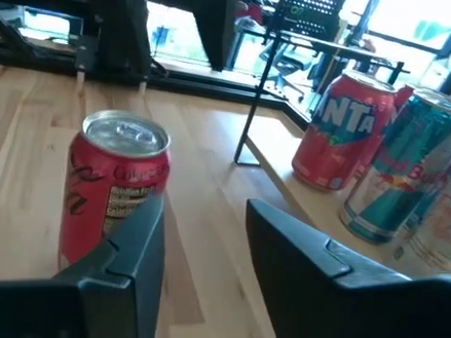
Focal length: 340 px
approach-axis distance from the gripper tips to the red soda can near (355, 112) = 0.217 m
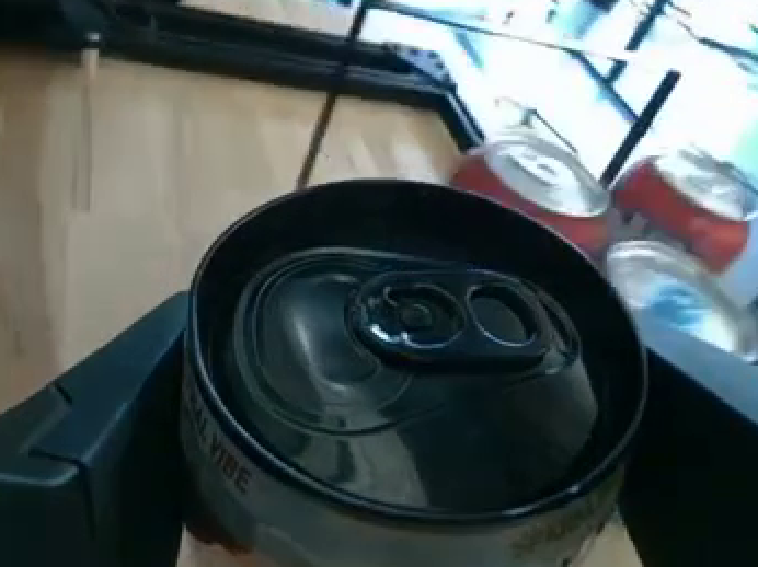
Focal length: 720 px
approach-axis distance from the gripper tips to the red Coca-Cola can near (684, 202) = 0.202 m
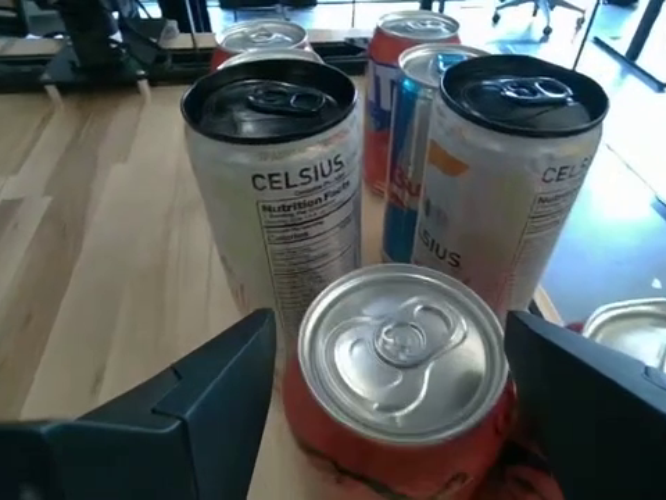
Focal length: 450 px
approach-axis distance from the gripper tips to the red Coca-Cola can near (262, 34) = 0.200 m
